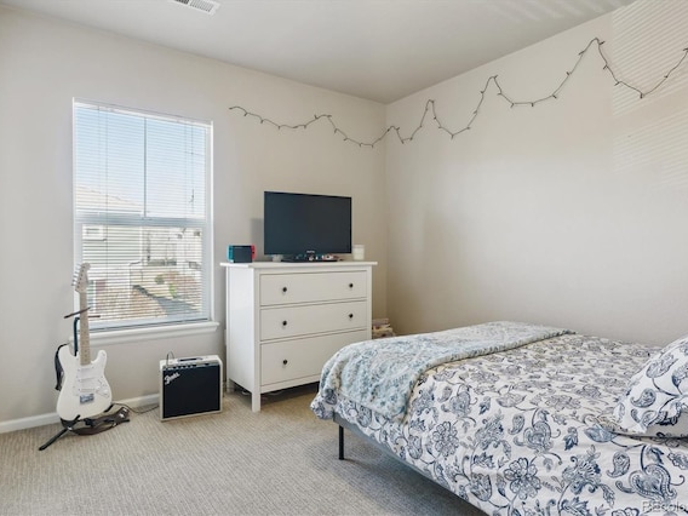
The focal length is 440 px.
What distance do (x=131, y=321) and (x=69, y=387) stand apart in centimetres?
62

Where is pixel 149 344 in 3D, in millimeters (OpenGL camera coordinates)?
(-1356, -604, -3012)

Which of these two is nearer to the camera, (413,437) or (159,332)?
(413,437)

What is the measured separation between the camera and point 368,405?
74.8 inches

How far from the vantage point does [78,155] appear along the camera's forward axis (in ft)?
9.16

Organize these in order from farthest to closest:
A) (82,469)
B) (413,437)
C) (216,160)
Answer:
(216,160)
(82,469)
(413,437)

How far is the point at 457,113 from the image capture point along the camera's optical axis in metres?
3.61

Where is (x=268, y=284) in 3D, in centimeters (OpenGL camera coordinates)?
(-51, -18, -294)

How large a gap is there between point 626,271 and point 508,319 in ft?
2.81

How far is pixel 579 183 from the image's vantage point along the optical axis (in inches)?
112

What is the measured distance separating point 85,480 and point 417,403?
1583 millimetres

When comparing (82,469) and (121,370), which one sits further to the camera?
(121,370)

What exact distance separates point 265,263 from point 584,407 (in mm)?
2060

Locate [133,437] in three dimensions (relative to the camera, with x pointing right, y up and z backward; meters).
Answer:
(-1.20, -1.03, -2.47)

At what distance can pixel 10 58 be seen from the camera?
253 centimetres

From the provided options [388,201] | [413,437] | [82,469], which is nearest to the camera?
[413,437]

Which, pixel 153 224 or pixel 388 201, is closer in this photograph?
pixel 153 224

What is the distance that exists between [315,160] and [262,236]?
85 cm

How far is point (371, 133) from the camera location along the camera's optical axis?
13.8 feet

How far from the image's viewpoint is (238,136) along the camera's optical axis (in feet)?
11.1

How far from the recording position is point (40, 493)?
74.2 inches

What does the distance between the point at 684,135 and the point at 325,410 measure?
94.7 inches

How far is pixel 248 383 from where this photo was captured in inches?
117
